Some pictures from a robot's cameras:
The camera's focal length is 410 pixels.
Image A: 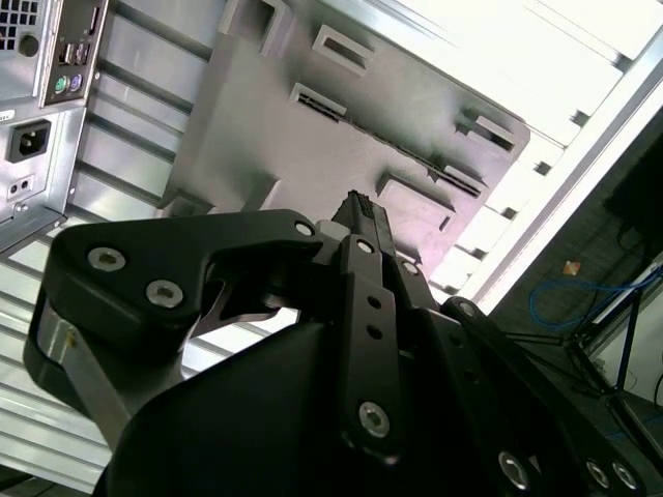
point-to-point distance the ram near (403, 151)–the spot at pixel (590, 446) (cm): 22.4
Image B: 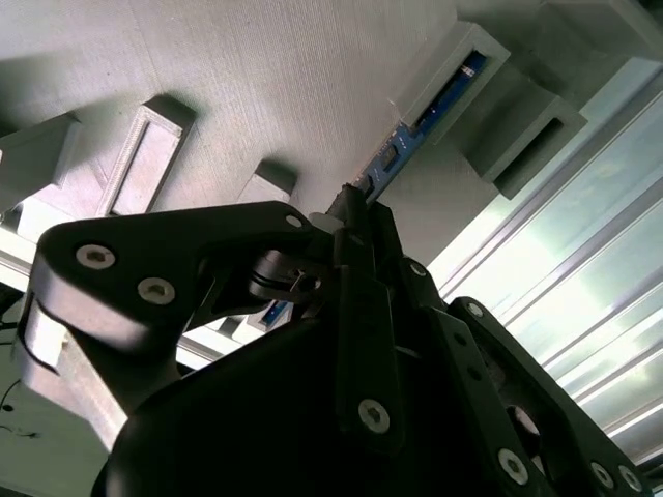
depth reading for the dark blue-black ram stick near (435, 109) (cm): 13.4
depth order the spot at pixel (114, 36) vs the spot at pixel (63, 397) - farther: spot at pixel (114, 36)
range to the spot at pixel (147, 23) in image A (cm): 26.8
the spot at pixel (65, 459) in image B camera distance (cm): 161.3
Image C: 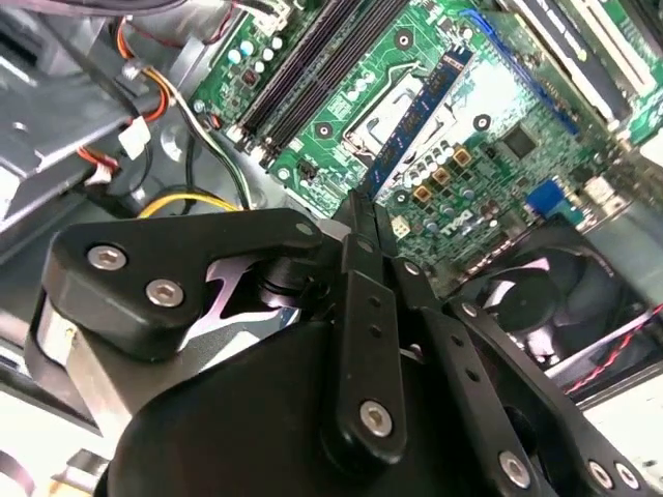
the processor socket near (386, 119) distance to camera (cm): 27.0
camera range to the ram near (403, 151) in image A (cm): 28.3
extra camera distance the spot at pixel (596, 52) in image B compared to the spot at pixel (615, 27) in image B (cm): 2.9
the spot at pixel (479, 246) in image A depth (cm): 32.6
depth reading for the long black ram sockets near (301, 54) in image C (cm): 25.0
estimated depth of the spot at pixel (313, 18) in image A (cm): 25.6
